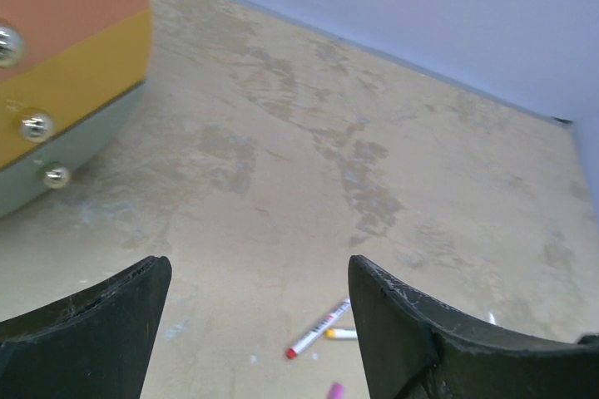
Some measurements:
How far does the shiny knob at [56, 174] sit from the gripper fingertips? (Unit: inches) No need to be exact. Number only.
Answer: 9
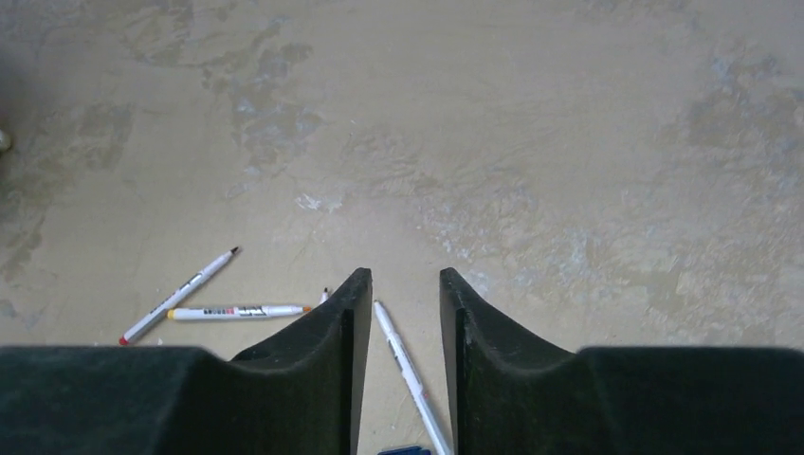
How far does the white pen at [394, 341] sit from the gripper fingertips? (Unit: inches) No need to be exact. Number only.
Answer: 7
